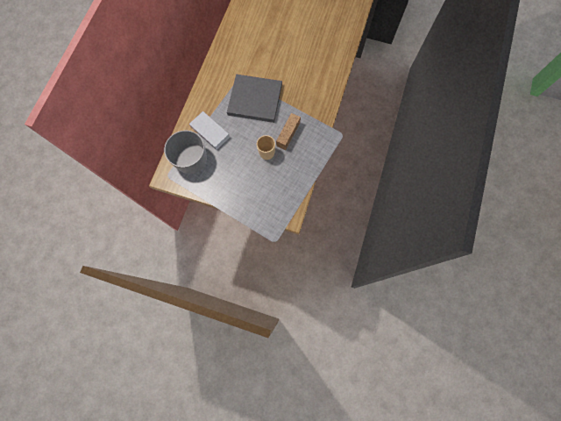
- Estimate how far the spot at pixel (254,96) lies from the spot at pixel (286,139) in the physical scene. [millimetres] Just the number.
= 200
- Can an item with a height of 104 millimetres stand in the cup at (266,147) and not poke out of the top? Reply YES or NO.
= NO.
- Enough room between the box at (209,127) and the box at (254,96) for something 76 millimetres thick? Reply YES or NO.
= NO.
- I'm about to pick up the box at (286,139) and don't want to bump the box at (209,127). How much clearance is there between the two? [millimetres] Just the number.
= 158
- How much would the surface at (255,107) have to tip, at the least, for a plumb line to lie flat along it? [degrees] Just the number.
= 90
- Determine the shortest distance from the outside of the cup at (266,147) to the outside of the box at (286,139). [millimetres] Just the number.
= 10
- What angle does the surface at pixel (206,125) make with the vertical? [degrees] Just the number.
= 90
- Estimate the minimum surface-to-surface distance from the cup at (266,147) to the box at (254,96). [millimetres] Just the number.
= 85
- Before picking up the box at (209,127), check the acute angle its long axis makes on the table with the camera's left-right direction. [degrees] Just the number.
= 43
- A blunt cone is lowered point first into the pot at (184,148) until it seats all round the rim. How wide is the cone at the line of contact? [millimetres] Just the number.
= 117
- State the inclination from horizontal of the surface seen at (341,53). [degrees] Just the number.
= 0
